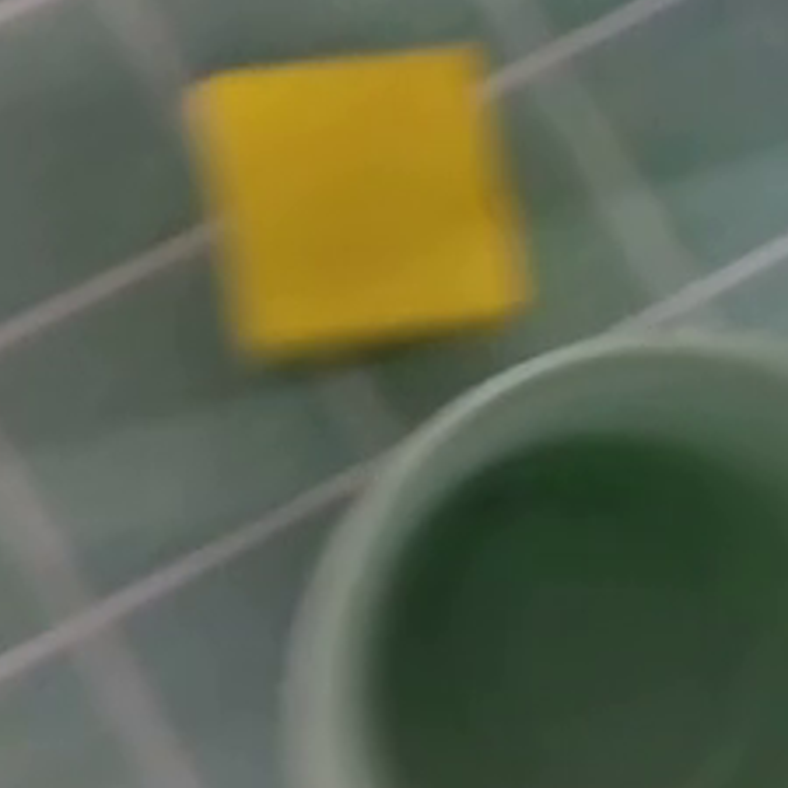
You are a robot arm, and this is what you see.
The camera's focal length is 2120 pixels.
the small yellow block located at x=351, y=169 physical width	37 millimeters.
